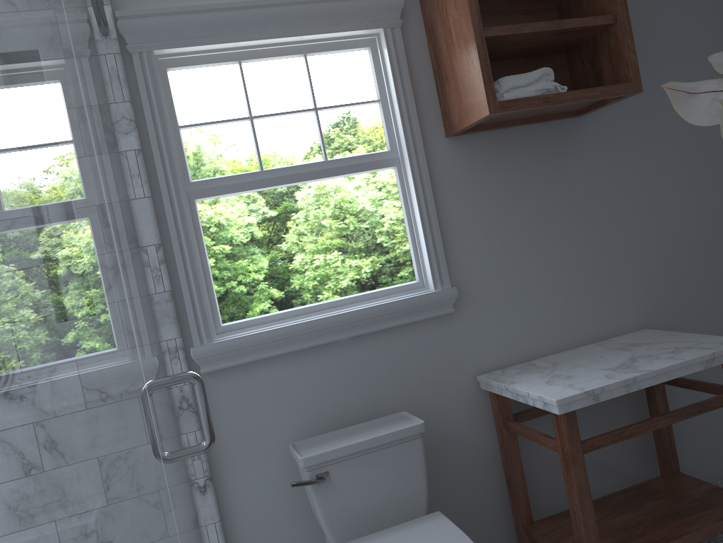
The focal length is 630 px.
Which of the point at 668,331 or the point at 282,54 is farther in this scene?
the point at 668,331

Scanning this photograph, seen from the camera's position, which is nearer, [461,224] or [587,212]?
[461,224]

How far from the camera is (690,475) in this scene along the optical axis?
2.78 m

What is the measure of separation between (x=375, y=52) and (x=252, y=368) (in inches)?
51.5

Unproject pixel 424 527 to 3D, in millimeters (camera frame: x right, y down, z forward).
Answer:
(197, 796, 1952)

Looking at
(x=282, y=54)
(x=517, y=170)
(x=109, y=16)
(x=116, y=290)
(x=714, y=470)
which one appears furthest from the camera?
(x=714, y=470)

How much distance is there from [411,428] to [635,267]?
1.31m

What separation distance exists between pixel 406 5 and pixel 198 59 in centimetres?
82

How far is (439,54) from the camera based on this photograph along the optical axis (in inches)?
93.7

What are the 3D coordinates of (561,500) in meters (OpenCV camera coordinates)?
(0.83, 0.95, 2.59)

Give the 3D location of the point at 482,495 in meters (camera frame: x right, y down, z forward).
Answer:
(0.48, 0.89, 2.49)

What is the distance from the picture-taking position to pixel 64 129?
155cm

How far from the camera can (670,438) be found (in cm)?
263

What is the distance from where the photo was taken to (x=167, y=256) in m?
2.16

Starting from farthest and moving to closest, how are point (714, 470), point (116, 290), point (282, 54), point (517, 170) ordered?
point (714, 470) → point (517, 170) → point (282, 54) → point (116, 290)

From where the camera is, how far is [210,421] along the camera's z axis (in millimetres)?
1360

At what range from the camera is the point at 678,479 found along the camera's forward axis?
101 inches

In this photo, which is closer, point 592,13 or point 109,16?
point 109,16

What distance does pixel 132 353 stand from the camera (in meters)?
1.18

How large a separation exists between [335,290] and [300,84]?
5146 millimetres

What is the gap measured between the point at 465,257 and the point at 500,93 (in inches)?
25.4

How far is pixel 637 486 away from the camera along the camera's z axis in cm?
258

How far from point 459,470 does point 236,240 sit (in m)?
12.6
